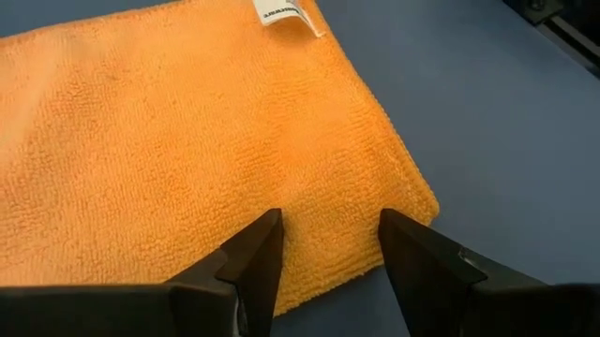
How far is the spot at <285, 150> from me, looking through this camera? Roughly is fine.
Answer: Its depth is about 12 centimetres.
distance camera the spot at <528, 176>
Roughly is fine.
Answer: 13 centimetres from the camera.
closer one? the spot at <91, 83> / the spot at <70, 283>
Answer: The spot at <70, 283>, it seems.
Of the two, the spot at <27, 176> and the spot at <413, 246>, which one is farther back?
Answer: The spot at <27, 176> is further away.
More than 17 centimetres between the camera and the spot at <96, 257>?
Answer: no
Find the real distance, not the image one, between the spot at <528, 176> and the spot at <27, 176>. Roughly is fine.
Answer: Looks like 20 centimetres.
